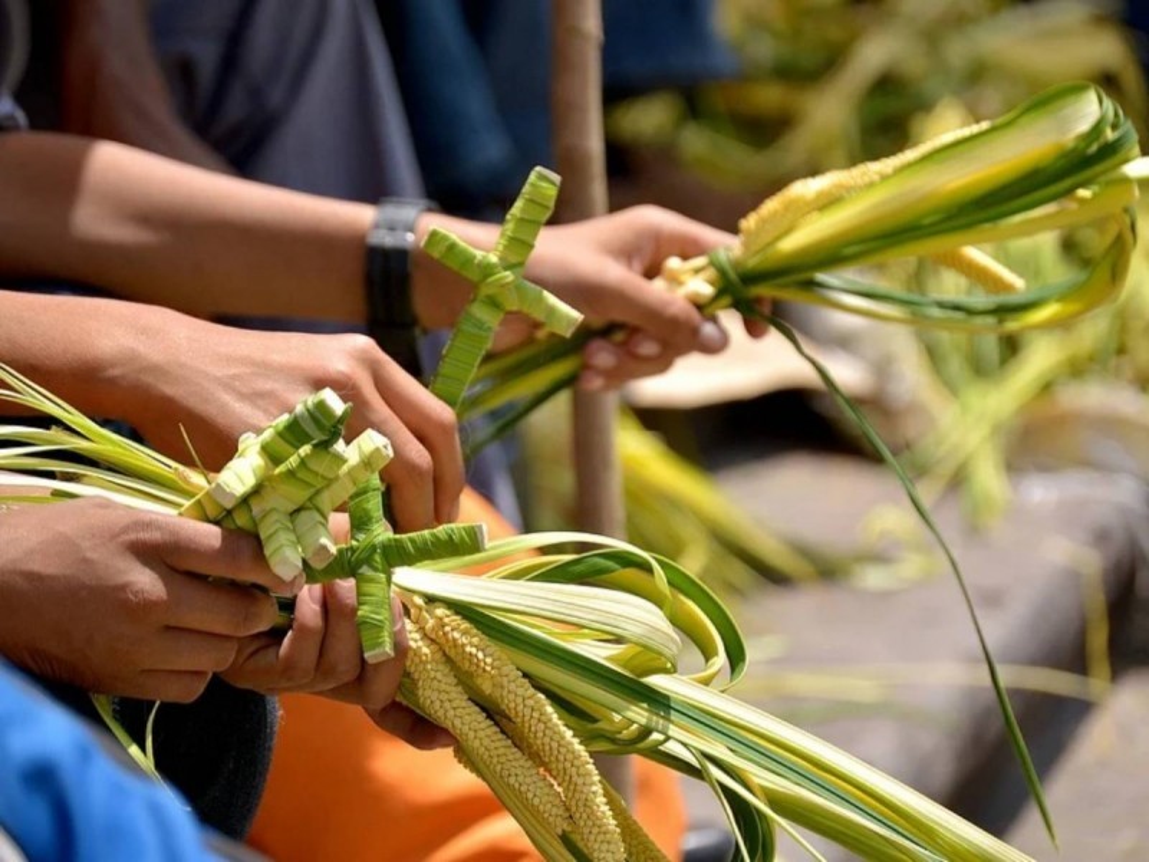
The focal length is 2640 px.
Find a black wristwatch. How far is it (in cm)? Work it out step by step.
Location: (394, 280)
Endpoints: (394, 198), (395, 361)
Apparent size = √((395 - 394)² + (361 - 198)²) = 163 px
Physical size ≈ 7.7 cm
Depth = focal length × physical size / apparent size = 2640 × 7.7 / 163 = 124.7 cm
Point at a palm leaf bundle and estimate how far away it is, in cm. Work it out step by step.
Location: (906, 221)
Endpoints: (464, 394), (1142, 164)
Apparent size = √((1142 - 464)² + (394 - 164)²) = 716 px
Physical size ≈ 33.0 cm
Depth = focal length × physical size / apparent size = 2640 × 33.0 / 716 = 121.7 cm
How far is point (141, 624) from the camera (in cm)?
96.1
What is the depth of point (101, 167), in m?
1.255
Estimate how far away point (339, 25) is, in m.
1.489
